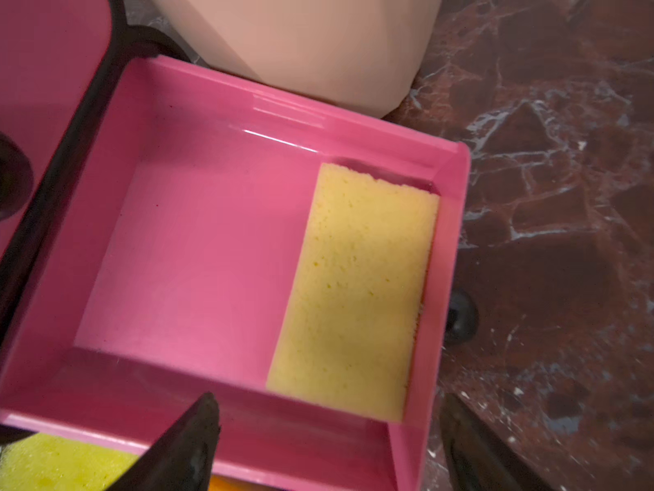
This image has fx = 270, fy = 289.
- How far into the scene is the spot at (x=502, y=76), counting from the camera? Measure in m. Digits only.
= 0.212
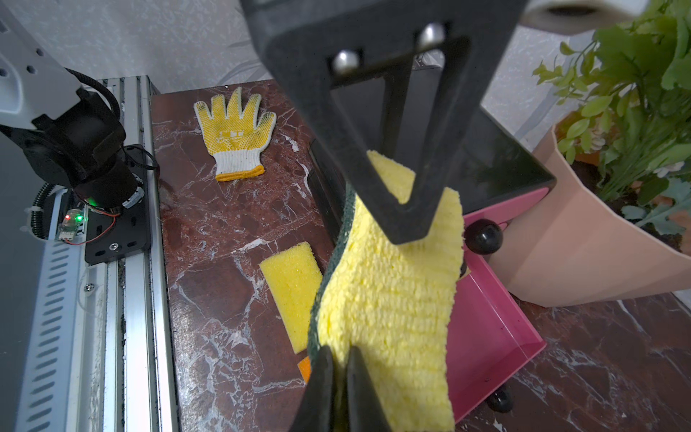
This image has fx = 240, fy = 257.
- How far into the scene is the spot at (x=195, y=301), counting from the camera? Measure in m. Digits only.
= 0.307
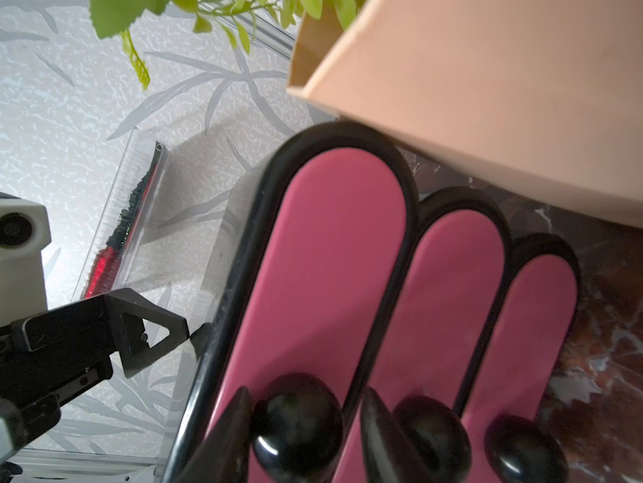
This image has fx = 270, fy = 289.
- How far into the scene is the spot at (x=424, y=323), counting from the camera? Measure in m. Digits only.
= 0.118
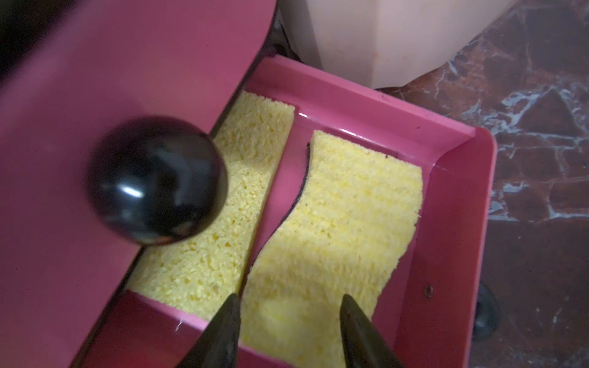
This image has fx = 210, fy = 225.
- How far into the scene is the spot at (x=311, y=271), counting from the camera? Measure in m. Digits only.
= 0.101
